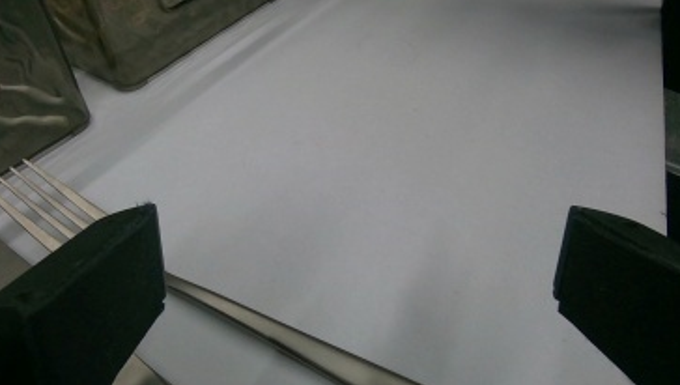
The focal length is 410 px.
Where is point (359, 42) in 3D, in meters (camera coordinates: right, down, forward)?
(0.013, -0.101, 0.273)

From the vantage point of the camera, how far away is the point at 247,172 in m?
0.189

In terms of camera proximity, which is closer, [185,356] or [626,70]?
[185,356]

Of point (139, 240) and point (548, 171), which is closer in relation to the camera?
point (139, 240)

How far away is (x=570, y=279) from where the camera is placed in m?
0.086

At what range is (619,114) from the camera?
25.0cm

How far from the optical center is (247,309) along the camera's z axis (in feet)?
0.477

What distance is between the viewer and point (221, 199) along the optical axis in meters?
0.177

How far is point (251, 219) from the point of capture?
0.172 m

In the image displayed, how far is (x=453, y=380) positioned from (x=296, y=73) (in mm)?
182

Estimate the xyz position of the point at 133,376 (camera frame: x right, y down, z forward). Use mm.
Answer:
(-66, 59, 126)

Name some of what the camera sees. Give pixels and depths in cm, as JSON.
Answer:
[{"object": "fork", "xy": [43, 200], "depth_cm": 16.7}]

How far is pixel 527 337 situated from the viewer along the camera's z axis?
15.2 centimetres

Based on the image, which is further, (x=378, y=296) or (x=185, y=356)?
(x=378, y=296)

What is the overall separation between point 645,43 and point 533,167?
0.619ft

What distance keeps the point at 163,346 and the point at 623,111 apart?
0.279 metres

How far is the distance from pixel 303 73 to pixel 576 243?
0.192m

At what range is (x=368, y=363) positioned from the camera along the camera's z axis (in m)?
0.138
